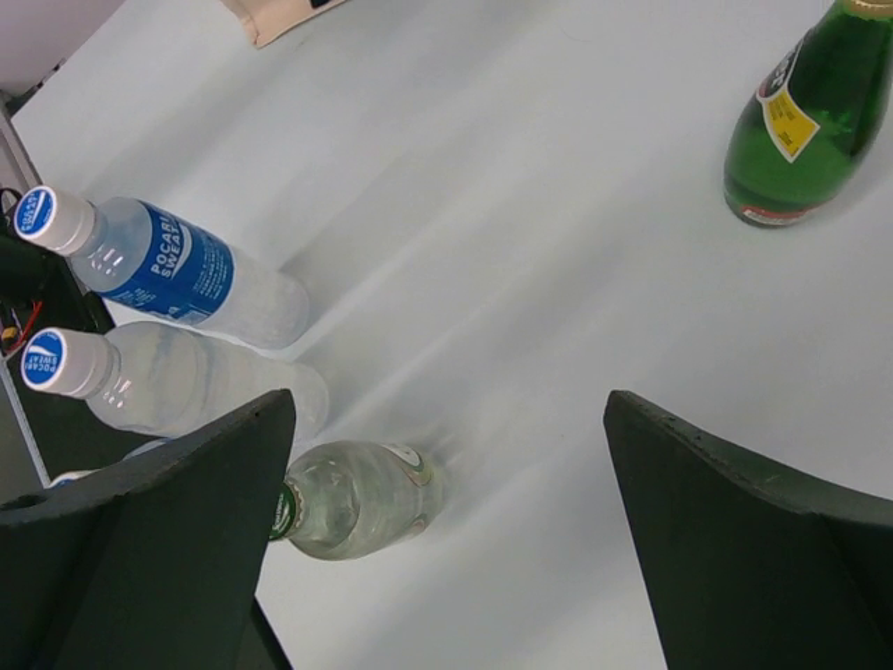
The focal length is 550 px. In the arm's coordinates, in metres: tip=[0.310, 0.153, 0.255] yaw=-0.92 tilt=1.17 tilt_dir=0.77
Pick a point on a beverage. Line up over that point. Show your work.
Beverage: at (355, 499)
Spot straight below the gripper: (548, 452)
Gap right in the picture ≈ -0.083 m
Gap up in the picture ≈ -0.028 m
Picture right, in the arm's axes = (cos(yaw), sin(yaw)) = (cos(-0.92), sin(-0.92)) = (0.606, -0.796)
Picture up, in the arm's axes = (-sin(yaw), cos(yaw)) = (0.796, 0.606)
Move = gap right × picture right + gap up × picture up = -0.083 × (0.606, -0.796) + (-0.028) × (0.796, 0.606) = (-0.073, 0.049) m
Goal = tip + move = (0.310, 0.153) + (-0.073, 0.049) = (0.237, 0.202) m
Distance to move = √((-0.073)² + 0.049²) = 0.088 m
Lined up before moving (within 0.02 m)? 0.088 ≥ 0.02, so no
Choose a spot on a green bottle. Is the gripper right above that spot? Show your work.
Green bottle: at (807, 129)
Spot straight below the gripper: (548, 452)
Gap right in the picture ≈ 0.143 m
Gap up in the picture ≈ 0.142 m
Picture right, in the arm's axes = (cos(yaw), sin(yaw)) = (cos(-0.92), sin(-0.92)) = (0.606, -0.796)
Picture up, in the arm's axes = (-sin(yaw), cos(yaw)) = (0.796, 0.606)
Move = gap right × picture right + gap up × picture up = 0.143 × (0.606, -0.796) + 0.142 × (0.796, 0.606) = (0.200, -0.028) m
Goal = tip + move = (0.310, 0.153) + (0.200, -0.028) = (0.510, 0.125) m
Distance to move = √(0.200² + (-0.028)²) = 0.202 m
Lined up (within 0.02 m)? 0.202 ≥ 0.02, so no
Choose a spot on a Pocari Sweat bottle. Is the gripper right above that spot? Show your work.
Pocari Sweat bottle: at (149, 261)
Spot straight below the gripper: (548, 452)
Gap right in the picture ≈ -0.200 m
Gap up in the picture ≈ 0.099 m
Picture right, in the arm's axes = (cos(yaw), sin(yaw)) = (cos(-0.92), sin(-0.92)) = (0.606, -0.796)
Picture up, in the arm's axes = (-sin(yaw), cos(yaw)) = (0.796, 0.606)
Move = gap right × picture right + gap up × picture up = -0.200 × (0.606, -0.796) + 0.099 × (0.796, 0.606) = (-0.042, 0.219) m
Goal = tip + move = (0.310, 0.153) + (-0.042, 0.219) = (0.268, 0.372) m
Distance to move = √((-0.042)² + 0.219²) = 0.223 m
Lined up (within 0.02 m)? 0.223 ≥ 0.02, so no
